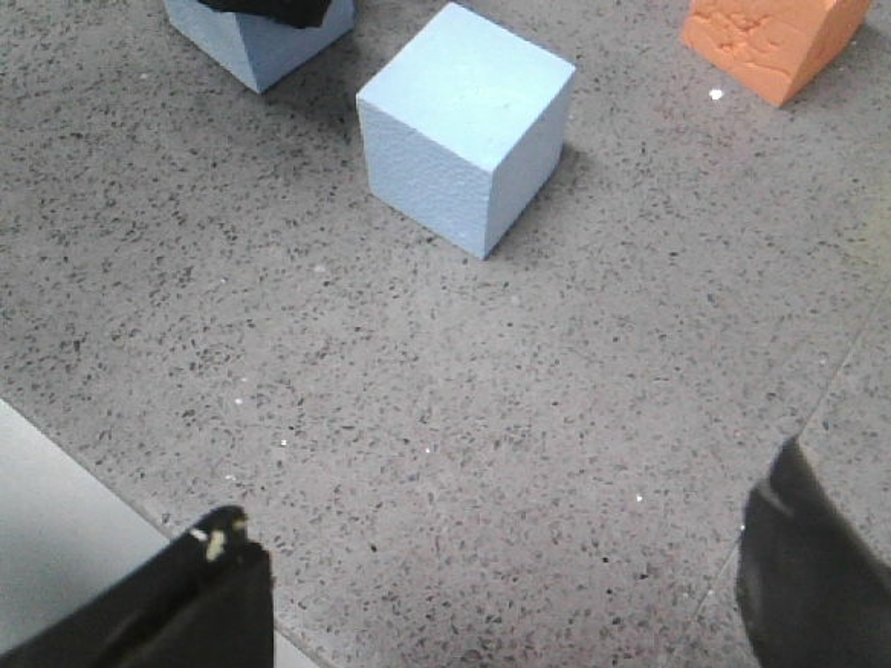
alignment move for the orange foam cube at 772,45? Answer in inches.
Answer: Right: 4.8 in, up: 3.1 in
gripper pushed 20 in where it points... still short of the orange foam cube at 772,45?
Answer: No
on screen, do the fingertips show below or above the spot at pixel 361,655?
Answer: Above
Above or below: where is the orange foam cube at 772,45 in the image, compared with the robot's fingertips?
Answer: Above
